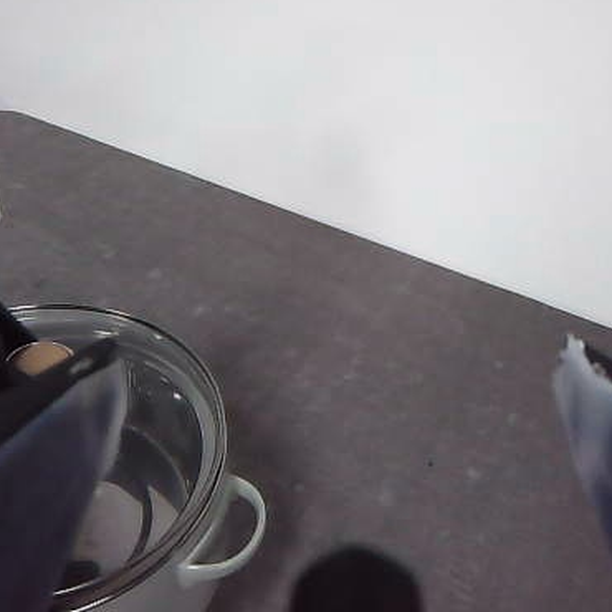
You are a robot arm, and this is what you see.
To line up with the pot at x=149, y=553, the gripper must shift left.
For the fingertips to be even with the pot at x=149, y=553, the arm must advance 0.219 meters.
